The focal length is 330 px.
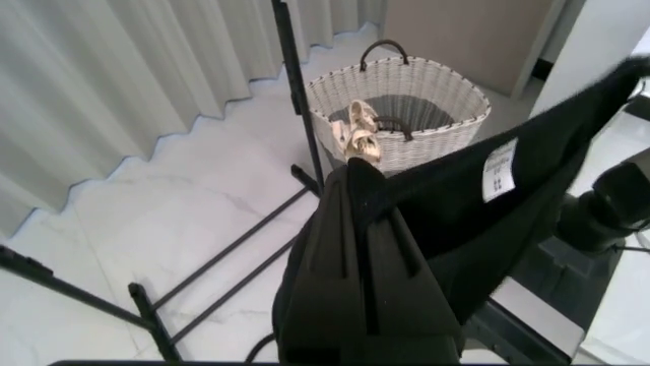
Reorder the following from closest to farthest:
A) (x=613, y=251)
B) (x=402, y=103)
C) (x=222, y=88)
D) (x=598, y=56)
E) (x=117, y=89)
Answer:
(x=613, y=251), (x=598, y=56), (x=402, y=103), (x=117, y=89), (x=222, y=88)

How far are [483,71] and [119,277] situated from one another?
1.76 m

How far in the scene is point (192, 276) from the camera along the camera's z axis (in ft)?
3.72

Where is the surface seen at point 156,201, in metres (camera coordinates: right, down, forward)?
(-0.682, 0.061, 1.357)

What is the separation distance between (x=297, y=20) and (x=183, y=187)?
37.74 inches

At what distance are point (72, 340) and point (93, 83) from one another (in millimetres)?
880

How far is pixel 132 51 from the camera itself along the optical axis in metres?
1.20

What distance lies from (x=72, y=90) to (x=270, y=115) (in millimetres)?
777

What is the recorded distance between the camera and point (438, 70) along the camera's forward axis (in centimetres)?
97.0

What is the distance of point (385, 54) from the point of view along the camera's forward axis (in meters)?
1.78

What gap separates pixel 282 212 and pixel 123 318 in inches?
23.52

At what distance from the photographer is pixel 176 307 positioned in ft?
3.54

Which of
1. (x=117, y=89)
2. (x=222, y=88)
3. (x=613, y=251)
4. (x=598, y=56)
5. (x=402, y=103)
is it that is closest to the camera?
(x=613, y=251)

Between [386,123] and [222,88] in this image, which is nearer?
[386,123]

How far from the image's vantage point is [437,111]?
1.06 meters

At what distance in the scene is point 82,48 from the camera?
111.8cm

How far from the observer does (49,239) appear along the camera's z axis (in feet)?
4.23

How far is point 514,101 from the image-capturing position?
4.924ft

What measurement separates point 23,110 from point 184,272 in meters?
0.78

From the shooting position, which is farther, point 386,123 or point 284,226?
point 284,226

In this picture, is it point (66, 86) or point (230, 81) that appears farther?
point (230, 81)

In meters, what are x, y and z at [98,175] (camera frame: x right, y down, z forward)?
(-0.964, -0.051, 1.406)

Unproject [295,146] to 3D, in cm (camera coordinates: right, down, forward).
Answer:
(-12.0, -17.6, 146.1)
